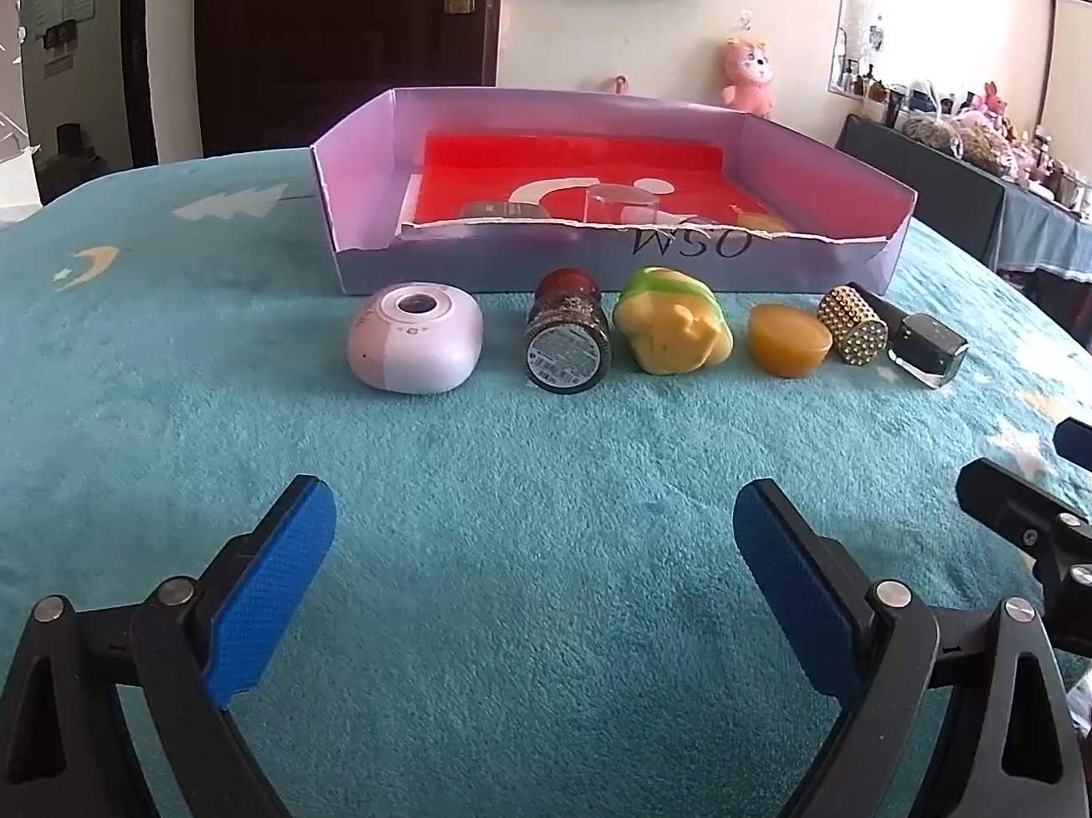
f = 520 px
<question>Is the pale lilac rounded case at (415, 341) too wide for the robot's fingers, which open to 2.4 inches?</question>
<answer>no</answer>
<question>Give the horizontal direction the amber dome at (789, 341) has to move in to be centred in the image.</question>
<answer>left</answer>
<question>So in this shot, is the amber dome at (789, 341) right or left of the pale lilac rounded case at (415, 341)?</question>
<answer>right</answer>
